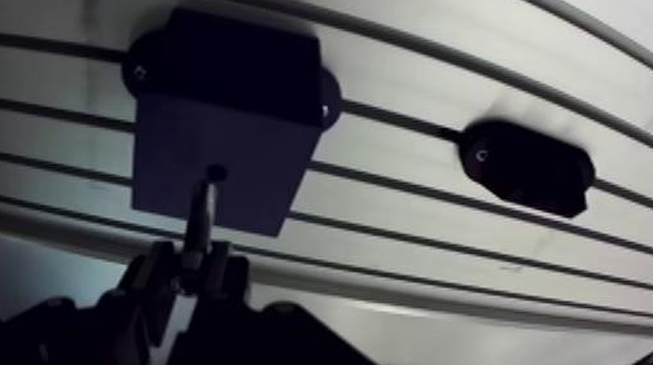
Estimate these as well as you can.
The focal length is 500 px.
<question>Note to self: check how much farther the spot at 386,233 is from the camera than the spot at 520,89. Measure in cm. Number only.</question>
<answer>9.8</answer>
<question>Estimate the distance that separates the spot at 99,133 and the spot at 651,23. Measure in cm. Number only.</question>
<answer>33.5</answer>
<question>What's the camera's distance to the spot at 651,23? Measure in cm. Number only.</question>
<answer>22.8</answer>
